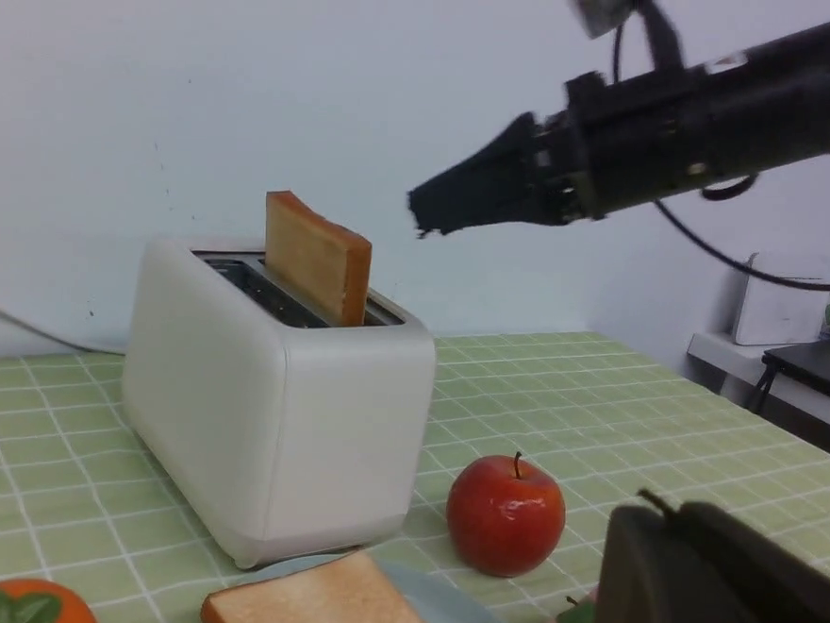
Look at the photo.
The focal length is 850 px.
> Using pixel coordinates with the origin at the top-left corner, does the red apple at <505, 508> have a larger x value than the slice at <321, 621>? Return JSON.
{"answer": "yes"}
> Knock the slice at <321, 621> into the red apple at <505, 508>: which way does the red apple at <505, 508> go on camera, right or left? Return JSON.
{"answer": "right"}
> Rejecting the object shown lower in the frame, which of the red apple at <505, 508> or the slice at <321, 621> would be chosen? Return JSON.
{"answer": "the red apple"}
